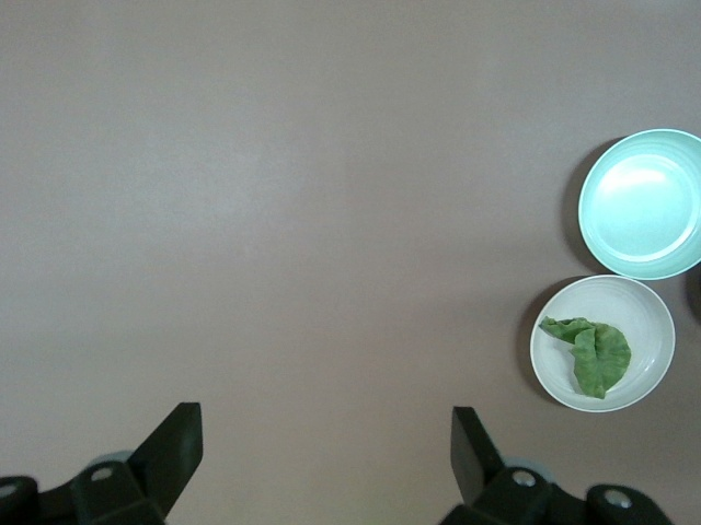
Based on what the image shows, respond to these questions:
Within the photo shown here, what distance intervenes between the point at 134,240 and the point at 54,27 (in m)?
0.298

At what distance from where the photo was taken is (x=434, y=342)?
0.615 metres

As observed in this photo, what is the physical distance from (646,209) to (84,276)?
31.46 inches

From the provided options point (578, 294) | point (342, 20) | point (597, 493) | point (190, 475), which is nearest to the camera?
point (597, 493)

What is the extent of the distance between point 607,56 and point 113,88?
0.665 metres

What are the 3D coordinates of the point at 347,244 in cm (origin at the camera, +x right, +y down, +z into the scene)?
(-0.9, -3.2, 59.8)

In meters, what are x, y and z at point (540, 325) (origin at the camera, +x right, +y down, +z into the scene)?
(0.262, 0.082, 0.595)

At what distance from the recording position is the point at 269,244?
0.600 metres

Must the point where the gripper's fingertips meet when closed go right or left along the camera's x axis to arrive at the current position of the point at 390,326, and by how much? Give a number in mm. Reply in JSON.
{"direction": "right", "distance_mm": 63}

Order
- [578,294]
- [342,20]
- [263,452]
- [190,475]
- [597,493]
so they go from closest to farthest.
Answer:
1. [597,493]
2. [190,475]
3. [342,20]
4. [578,294]
5. [263,452]

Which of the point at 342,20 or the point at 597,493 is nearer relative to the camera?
the point at 597,493

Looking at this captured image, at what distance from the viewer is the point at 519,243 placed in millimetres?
593

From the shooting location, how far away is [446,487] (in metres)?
0.647

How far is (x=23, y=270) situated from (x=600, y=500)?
747mm

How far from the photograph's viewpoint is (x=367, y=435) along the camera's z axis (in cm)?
63.8

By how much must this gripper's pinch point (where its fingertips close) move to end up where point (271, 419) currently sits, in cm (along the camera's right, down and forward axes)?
(-11.4, 16.7, 47.3)

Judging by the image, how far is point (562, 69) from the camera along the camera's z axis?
560 millimetres

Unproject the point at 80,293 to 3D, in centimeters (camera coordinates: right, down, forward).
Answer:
(-40.0, 3.9, 61.6)

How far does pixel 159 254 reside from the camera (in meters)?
0.606

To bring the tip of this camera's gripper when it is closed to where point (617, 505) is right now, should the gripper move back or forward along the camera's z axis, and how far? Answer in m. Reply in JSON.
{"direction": "back", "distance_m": 0.072}

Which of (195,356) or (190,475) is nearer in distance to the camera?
(190,475)

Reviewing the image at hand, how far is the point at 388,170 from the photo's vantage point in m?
0.582

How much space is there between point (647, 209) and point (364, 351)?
440 millimetres

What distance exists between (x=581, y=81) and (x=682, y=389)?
468 millimetres

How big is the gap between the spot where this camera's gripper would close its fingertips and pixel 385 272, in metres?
0.444

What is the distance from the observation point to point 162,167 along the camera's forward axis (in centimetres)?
58.9

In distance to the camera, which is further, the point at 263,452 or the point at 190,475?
the point at 263,452
